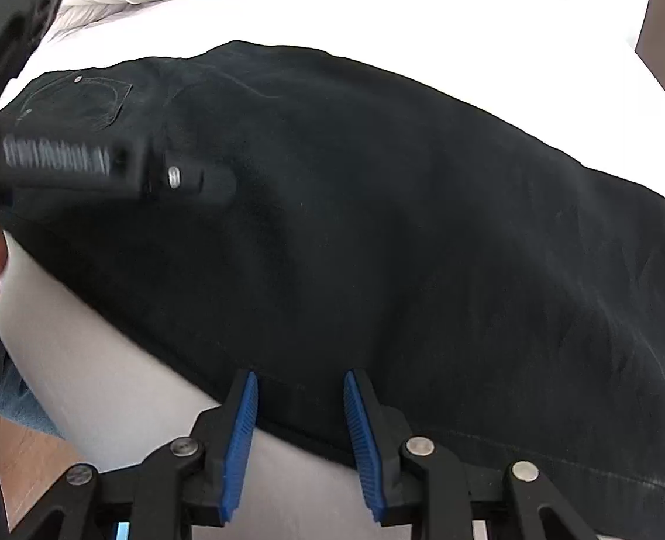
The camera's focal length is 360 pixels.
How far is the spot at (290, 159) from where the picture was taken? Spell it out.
twenty centimetres

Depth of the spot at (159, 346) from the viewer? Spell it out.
fifteen centimetres

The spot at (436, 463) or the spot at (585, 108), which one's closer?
the spot at (436, 463)

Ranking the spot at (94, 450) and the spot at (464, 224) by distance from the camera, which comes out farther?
the spot at (464, 224)

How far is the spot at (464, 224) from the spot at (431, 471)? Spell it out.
fourteen centimetres

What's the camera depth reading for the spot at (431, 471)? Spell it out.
seven centimetres

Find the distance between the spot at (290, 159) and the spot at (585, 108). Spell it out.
twenty-eight centimetres

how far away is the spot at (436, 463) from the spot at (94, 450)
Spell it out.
fourteen centimetres

